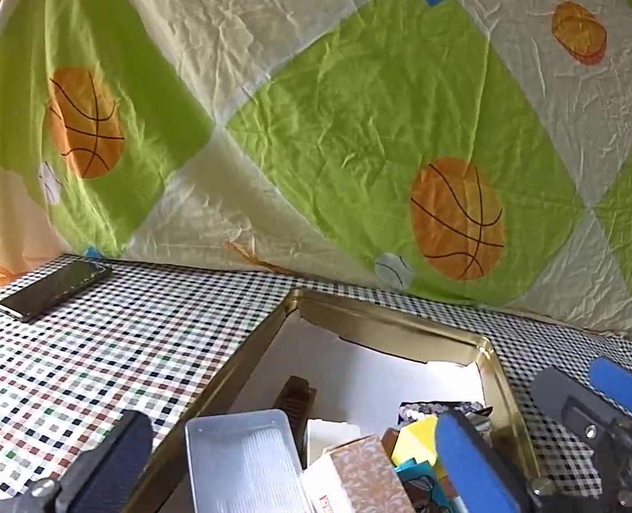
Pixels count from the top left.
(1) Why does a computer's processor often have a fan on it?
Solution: The fan carries away heat so the processor doesn't get too hot and slow down or shut off.
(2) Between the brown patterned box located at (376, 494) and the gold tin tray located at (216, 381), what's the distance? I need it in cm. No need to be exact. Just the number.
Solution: 11
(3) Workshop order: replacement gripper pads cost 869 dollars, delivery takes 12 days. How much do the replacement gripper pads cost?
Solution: 869 dollars
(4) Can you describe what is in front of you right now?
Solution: A gold-rimmed tray holding a clear plastic container and several small colourful items sits on a checkered cloth. A dark phone lies on the cloth to the left. Behind everything hangs a wrinkled green and pale sheet printed with sports balls.
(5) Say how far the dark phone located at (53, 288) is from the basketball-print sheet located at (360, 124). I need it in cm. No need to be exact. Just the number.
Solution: 41
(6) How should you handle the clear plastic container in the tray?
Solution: Grip it gently by its edges so the thin plastic doesn't bend or crack.
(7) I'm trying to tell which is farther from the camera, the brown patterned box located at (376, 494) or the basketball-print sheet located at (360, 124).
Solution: basketball-print sheet
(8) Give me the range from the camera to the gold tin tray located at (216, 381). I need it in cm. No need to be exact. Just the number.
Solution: 18
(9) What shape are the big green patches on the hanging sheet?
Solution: Diamond-shaped
